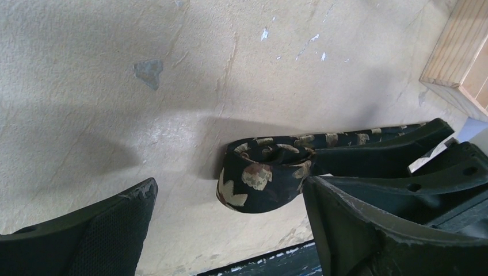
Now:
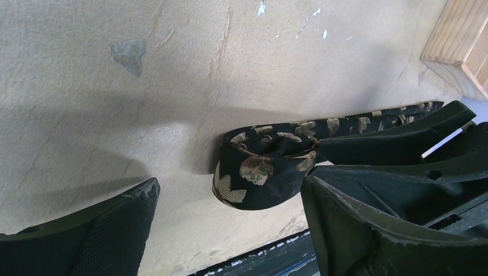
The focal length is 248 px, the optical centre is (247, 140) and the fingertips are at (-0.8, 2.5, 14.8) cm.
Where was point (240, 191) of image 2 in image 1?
[242, 195]
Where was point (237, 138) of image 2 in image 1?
[240, 148]
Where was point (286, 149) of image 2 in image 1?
[284, 158]
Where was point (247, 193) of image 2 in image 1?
[248, 197]
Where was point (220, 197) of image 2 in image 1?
[223, 201]
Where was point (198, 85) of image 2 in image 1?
[206, 99]
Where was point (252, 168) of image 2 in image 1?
[253, 175]
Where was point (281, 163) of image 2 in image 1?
[279, 170]
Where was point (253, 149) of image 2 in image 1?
[254, 158]
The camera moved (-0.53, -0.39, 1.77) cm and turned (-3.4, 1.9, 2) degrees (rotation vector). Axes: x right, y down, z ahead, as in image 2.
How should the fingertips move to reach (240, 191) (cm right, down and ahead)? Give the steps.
Match in image 1: (242, 195)
Lens distortion: small
With the camera's turn undone = (242, 195) rotated by (3.4, -1.9, -2) degrees = (236, 180)
Parallax in y = 180 − 191 = -11 px
Pixels from centre = 180 − 140 = 40 px
Depth = (focal length × move down − pixels from centre × move ahead) ÷ parallax = (248 × (-0.39) − 40 × 1.77) ÷ (-11) = (-96.72 − 70.8) ÷ (-11) = -167.52 ÷ (-11) = 15.2 cm
Right of the camera = (x − centre x) × depth ÷ focal length = (240 − 247) × 15.2 ÷ 248 = -0.4 cm
Down from the camera = (y − centre y) × depth ÷ focal length = (191 − 140) × 15.2 ÷ 248 = 3.1 cm
Offset = (right, down, depth) − fingertips = (-0.4, 3.1, 15.2) − (-0.8, 2.5, 14.8) = (0.4, 0.6, 0.4) cm
Between the fingers? yes
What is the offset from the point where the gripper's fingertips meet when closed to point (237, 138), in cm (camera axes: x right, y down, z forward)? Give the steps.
Match in image 1: (240, 148)
Lens distortion: small
With the camera's turn undone = (240, 148) rotated by (3.4, -1.9, -2) degrees = (232, 134)
Parallax in x = 232 − 237 = -5 px, too small to triangulate
Depth by eye ≈ 17.3 cm
Right of the camera = (x − centre x) × depth ÷ focal length = (237 − 247) × 17.3 ÷ 248 = -0.7 cm
Down from the camera = (y − centre y) × depth ÷ focal length = (138 − 140) × 17.3 ÷ 248 = -0.1 cm
Offset = (right, down, depth) − fingertips = (-0.7, -0.1, 17.3) − (-0.8, 2.5, 14.8) = (0.1, -2.6, 2.5) cm
Between the fingers? no
